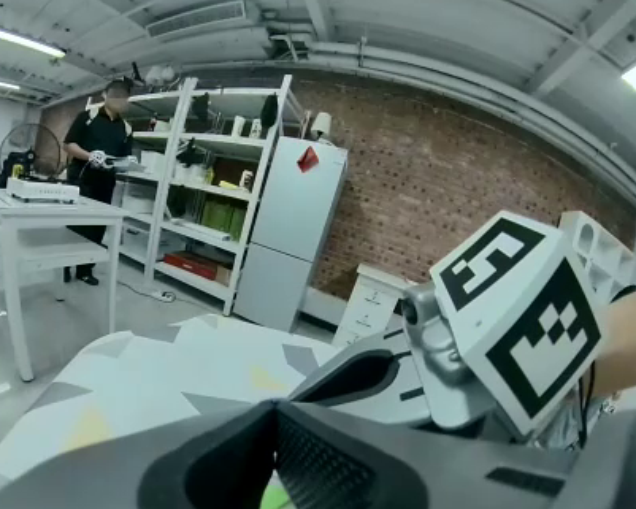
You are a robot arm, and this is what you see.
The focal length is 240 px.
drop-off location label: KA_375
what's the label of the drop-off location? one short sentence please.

the drop-off location label is KA_375.

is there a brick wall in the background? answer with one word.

yes

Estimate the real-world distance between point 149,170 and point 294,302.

1.90 m

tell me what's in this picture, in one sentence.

a gripper reaches over a table with a geometric pattern, next to a white block with black and white markers, in a room with a fridge, white shelves, a brick wall and a person standing at the left.

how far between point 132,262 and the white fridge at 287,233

1.94 m

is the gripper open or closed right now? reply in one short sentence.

the gripper looks closed, with its finger tips together.

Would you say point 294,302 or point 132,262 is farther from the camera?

point 132,262

